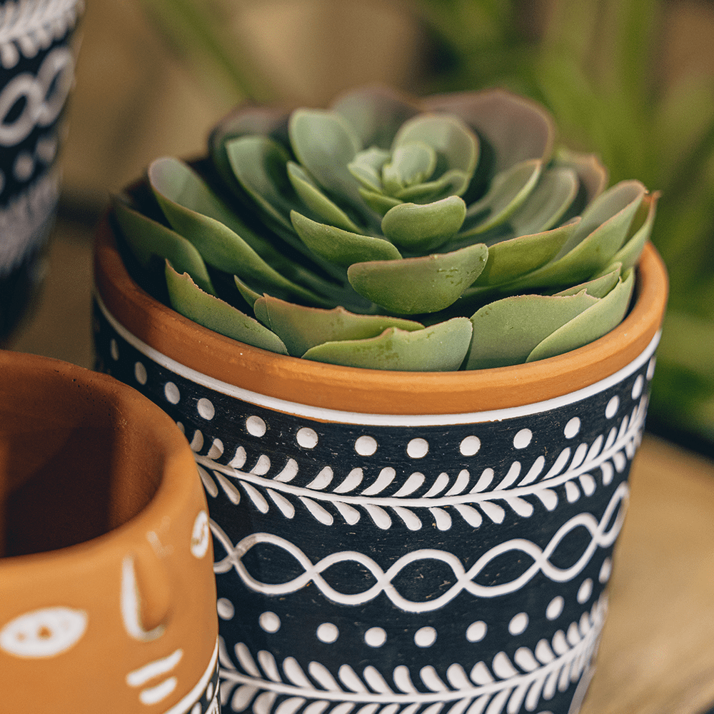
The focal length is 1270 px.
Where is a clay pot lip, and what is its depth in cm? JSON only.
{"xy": [377, 382], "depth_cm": 24.5}
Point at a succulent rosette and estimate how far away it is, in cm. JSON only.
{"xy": [392, 233], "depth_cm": 27.1}
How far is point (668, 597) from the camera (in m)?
0.37
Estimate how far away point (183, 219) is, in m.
0.27
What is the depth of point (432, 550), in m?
0.26
